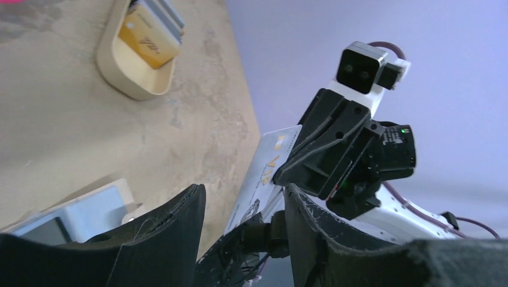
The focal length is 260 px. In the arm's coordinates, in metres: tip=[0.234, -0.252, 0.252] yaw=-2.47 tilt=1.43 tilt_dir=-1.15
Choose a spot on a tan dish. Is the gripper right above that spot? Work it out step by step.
Tan dish: at (129, 81)
Spot straight below the gripper: (36, 221)
Offset right in the picture ≈ 0.035 m
Offset up in the picture ≈ 0.190 m
Picture right, in the arm's axes = (cos(yaw), sin(yaw)) = (cos(-2.47), sin(-2.47)) = (-0.783, -0.622)
Picture up, in the arm's axes = (-sin(yaw), cos(yaw)) = (0.622, -0.783)
Move = offset right × picture right + offset up × picture up = 0.035 × (-0.783, -0.622) + 0.190 × (0.622, -0.783) = (0.091, -0.171) m
Target = tip + move = (0.234, -0.252) + (0.091, -0.171) = (0.325, -0.423) m
Length of the move = √(0.091² + (-0.171)²) = 0.194 m
Lined up (within 0.02 m)? 0.194 ≥ 0.02, so no
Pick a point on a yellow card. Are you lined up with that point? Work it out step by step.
Yellow card: at (144, 37)
Spot straight below the gripper: (36, 221)
Offset right in the picture ≈ 0.038 m
Offset up in the picture ≈ 0.280 m
Picture right, in the arm's axes = (cos(yaw), sin(yaw)) = (cos(-2.47), sin(-2.47)) = (-0.783, -0.622)
Picture up, in the arm's axes = (-sin(yaw), cos(yaw)) = (0.622, -0.783)
Move = offset right × picture right + offset up × picture up = 0.038 × (-0.783, -0.622) + 0.280 × (0.622, -0.783) = (0.144, -0.243) m
Target = tip + move = (0.234, -0.252) + (0.144, -0.243) = (0.378, -0.495) m
Length of the move = √(0.144² + (-0.243)²) = 0.282 m
Lined up (within 0.02 m)? 0.282 ≥ 0.02, so no
